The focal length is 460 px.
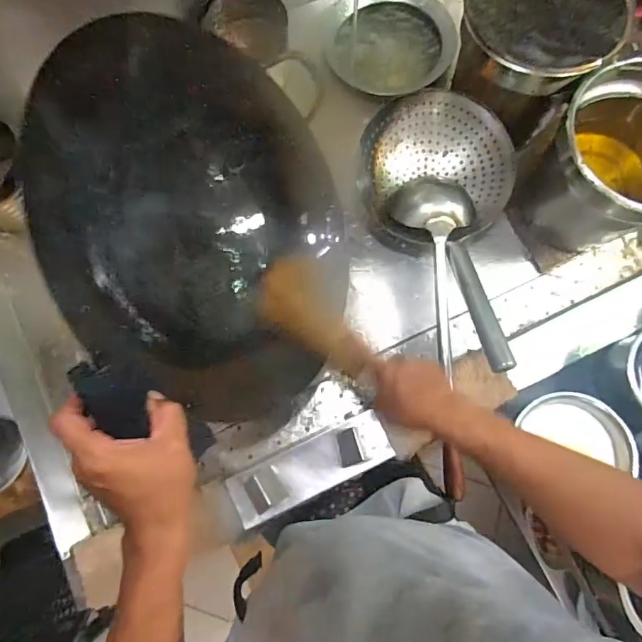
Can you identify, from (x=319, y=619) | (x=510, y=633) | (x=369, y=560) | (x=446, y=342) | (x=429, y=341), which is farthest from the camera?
(x=429, y=341)

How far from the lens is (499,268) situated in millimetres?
783

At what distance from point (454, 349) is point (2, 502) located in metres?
0.804

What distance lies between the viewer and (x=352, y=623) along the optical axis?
297 millimetres

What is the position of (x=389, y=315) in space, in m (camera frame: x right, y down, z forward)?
(0.124, -0.009, 0.830)

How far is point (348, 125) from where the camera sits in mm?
905

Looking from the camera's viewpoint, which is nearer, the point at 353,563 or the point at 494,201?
the point at 353,563

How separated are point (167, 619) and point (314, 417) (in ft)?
1.424

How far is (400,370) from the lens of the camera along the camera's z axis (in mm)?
536

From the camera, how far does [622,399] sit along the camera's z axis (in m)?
0.729

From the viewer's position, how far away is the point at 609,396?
2.443 feet

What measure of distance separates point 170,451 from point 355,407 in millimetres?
430

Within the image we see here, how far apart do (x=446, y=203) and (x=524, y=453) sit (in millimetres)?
432

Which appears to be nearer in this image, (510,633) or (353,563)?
(510,633)

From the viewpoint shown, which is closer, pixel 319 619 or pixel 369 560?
pixel 319 619

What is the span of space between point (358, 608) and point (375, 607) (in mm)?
14

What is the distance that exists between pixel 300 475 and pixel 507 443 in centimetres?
35.5

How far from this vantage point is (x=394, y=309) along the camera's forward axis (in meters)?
0.827

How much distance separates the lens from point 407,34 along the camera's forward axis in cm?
89.8

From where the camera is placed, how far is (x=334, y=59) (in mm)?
875

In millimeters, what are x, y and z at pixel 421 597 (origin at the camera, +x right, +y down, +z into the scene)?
(67, 182, 299)

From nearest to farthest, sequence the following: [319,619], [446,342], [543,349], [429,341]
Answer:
[319,619] < [446,342] < [429,341] < [543,349]

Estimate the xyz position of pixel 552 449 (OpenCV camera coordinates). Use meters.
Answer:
(0.211, 0.118, 0.417)
